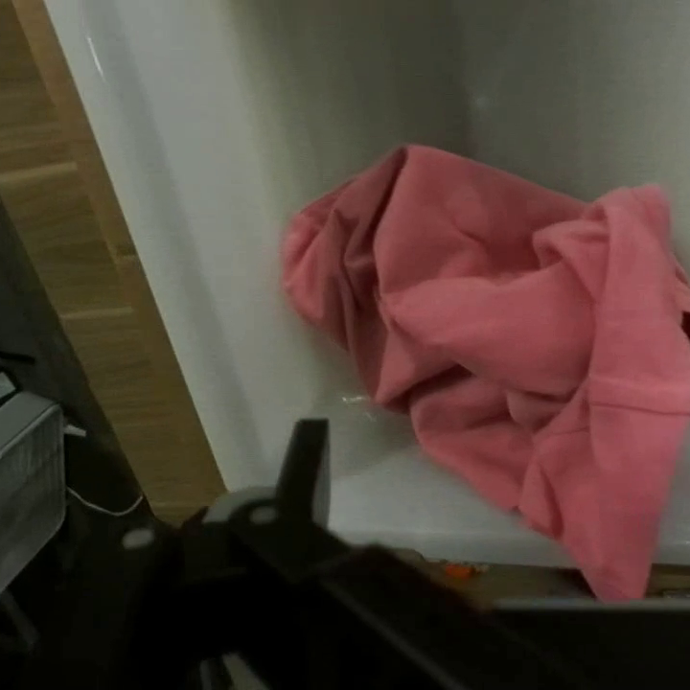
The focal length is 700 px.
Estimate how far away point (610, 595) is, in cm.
25.9
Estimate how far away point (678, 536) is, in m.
0.30
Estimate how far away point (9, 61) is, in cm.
65.5
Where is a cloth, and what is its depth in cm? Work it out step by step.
Location: (505, 303)
Edge pixels: (428, 453), (651, 186)
Size in the image = √((651 - 428)² + (453 - 186)²) = 348 px
Real size ≈ 16.1 cm
Distance = focal length · real size / size in the image = 700 · 16.1 / 348 = 32.4 cm
